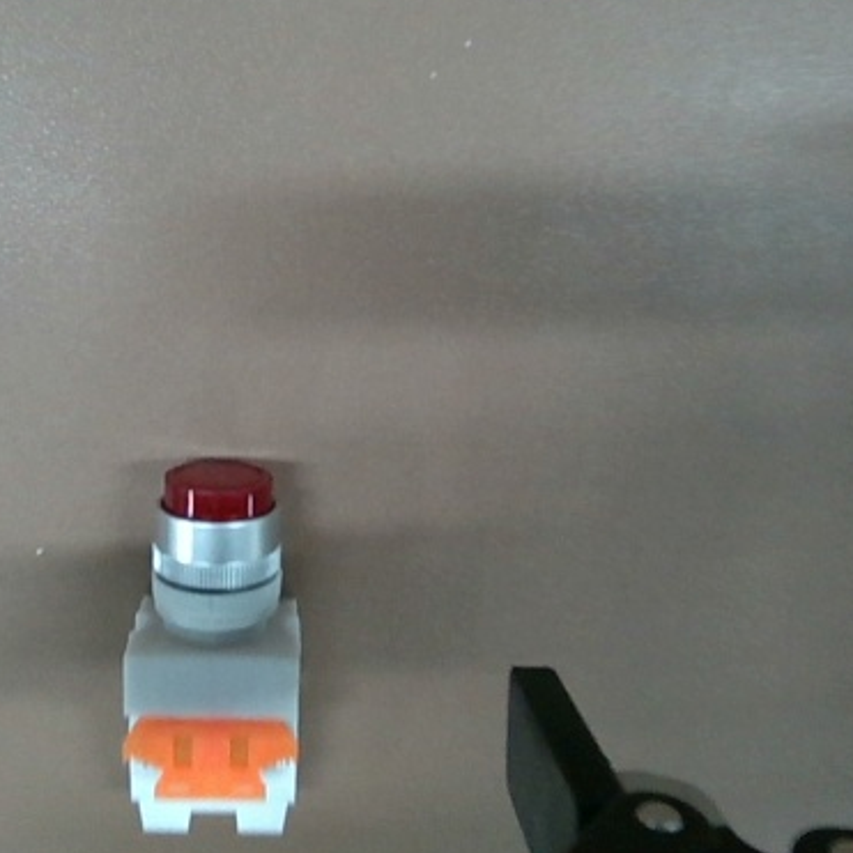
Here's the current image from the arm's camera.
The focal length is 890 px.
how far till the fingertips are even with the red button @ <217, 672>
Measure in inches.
0.8 inches
